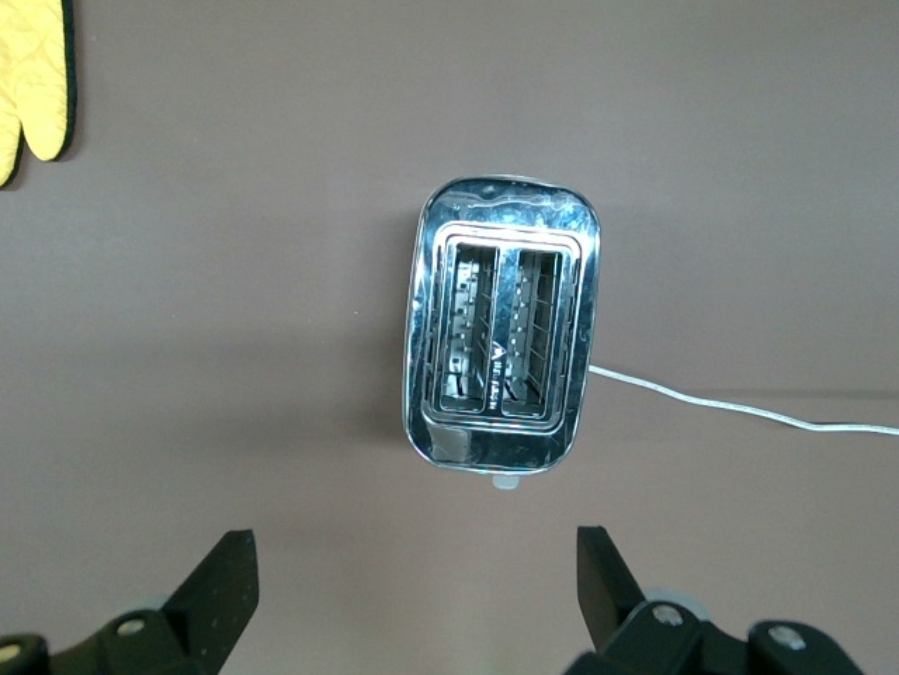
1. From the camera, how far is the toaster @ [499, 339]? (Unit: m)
0.449 m
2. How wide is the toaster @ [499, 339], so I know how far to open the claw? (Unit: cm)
15.4 cm
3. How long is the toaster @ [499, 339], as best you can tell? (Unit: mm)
246 mm
